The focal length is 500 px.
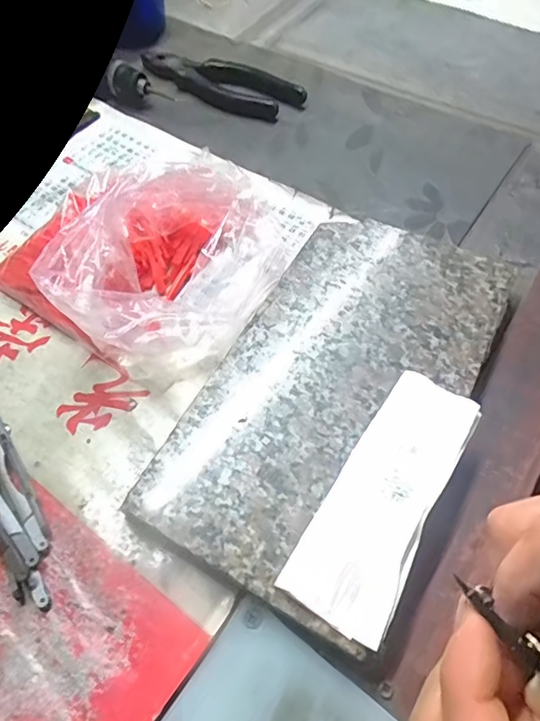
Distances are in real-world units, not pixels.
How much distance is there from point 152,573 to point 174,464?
0.06m

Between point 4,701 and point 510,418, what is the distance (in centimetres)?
29.1

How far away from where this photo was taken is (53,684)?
0.23m

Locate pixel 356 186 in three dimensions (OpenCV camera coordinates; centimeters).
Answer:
(6.9, -13.9, 40.0)

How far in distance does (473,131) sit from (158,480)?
388 millimetres

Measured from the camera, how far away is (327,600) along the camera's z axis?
21.6 centimetres

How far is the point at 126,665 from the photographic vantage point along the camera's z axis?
0.762 ft

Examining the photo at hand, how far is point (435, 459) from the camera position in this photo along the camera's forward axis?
0.813 ft

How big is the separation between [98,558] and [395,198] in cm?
32.5

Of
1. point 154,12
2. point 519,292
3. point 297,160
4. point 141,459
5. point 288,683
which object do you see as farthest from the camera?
point 154,12

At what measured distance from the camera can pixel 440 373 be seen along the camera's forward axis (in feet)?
0.91

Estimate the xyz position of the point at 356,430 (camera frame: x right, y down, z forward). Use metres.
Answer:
(0.046, 0.037, 0.263)

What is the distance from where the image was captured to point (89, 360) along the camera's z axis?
320 mm

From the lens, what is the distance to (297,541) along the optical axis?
0.771 feet

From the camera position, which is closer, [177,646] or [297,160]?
[177,646]

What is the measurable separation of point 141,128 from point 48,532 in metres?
0.35

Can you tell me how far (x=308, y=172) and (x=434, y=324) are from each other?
190mm

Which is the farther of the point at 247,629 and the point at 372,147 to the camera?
the point at 372,147

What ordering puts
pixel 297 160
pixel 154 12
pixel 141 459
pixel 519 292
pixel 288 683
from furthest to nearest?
pixel 154 12 > pixel 297 160 > pixel 519 292 > pixel 141 459 > pixel 288 683

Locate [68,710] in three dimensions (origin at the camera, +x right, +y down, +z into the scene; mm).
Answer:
(-90, 157, 223)

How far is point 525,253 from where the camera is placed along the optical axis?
1.158 feet

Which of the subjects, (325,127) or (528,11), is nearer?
(325,127)

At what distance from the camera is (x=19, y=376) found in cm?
31.9
